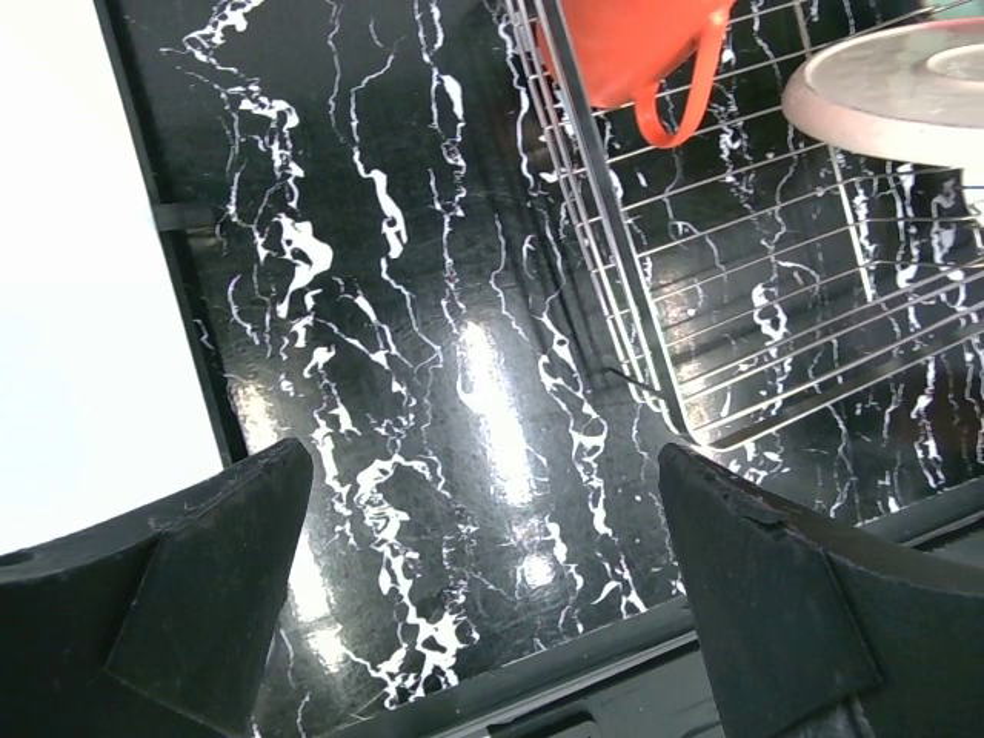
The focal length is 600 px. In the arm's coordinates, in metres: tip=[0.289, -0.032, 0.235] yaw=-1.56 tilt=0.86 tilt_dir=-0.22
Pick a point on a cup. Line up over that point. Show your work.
Cup: pixel (631, 42)
Going straight down, the gripper lands at: (397, 391)
Gap right in the picture ≈ 0.102 m
Gap up in the picture ≈ 0.176 m
Picture right, in the arm's axes = (cos(yaw), sin(yaw)) = (cos(-1.56), sin(-1.56)) = (0.011, -1.000)
Picture up, in the arm's axes = (-sin(yaw), cos(yaw)) = (1.000, 0.011)
Move = gap right × picture right + gap up × picture up = 0.102 × (0.011, -1.000) + 0.176 × (1.000, 0.011) = (0.177, -0.100) m
Goal = tip + move = (0.289, -0.032) + (0.177, -0.100) = (0.466, -0.132) m
Length of the move = √(0.177² + (-0.100)²) = 0.203 m
Lined up before moving (within 0.02 m)? 0.203 ≥ 0.02, so no
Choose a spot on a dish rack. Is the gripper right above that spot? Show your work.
Dish rack: pixel (766, 285)
Going straight down, the gripper lands at: (397, 391)
Gap right in the picture ≈ 0.261 m
Gap up in the picture ≈ 0.074 m
Picture right, in the arm's axes = (cos(yaw), sin(yaw)) = (cos(-1.56), sin(-1.56)) = (0.011, -1.000)
Picture up, in the arm's axes = (-sin(yaw), cos(yaw)) = (1.000, 0.011)
Move = gap right × picture right + gap up × picture up = 0.261 × (0.011, -1.000) + 0.074 × (1.000, 0.011) = (0.077, -0.260) m
Goal = tip + move = (0.289, -0.032) + (0.077, -0.260) = (0.366, -0.292) m
Length of the move = √(0.077² + (-0.260)²) = 0.271 m
Lined up (within 0.02 m)? 0.271 ≥ 0.02, so no
